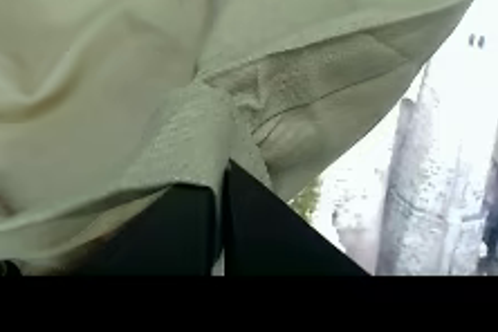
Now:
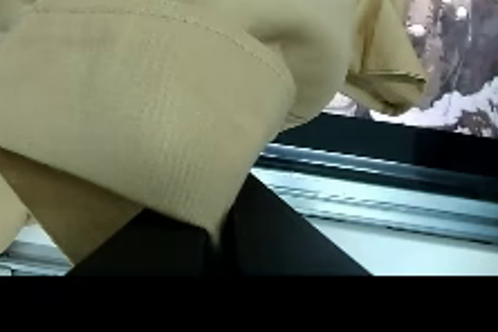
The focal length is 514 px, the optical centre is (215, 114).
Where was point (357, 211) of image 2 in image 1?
out of view
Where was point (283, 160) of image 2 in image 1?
out of view
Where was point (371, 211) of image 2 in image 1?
out of view
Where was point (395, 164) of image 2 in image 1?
out of view
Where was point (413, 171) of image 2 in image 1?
out of view
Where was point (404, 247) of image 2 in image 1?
out of view
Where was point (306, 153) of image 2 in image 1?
out of view
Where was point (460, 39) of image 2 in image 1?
out of view
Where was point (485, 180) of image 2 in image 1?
out of view
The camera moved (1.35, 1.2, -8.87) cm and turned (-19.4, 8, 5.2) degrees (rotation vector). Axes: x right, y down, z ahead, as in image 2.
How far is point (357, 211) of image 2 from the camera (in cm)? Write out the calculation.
Match in image 1: out of view, so can't triangulate
Depth ≈ 47.6 cm
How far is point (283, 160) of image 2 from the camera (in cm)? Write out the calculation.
Match in image 1: out of view, so can't triangulate
Depth ≈ 47.1 cm
